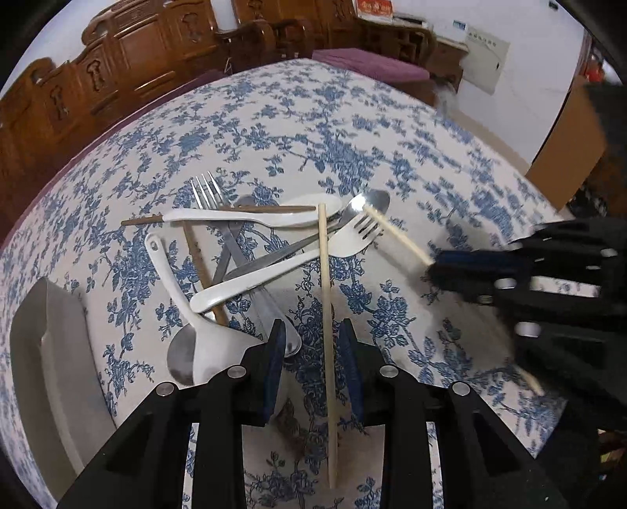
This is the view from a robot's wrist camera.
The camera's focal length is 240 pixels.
> How far back from the lens is point (410,204)? Reply in plain English.
202 mm.
> Is point (203,361) less than 260 mm out from the lens? Return a boolean.
True
> How much further away from here is point (289,63) than point (298,417)? Reply in plain English.
It's 319 mm deeper.
> Compute the depth of point (216,156) in camera coordinates. Reply in plain English.
It's 245 mm away.
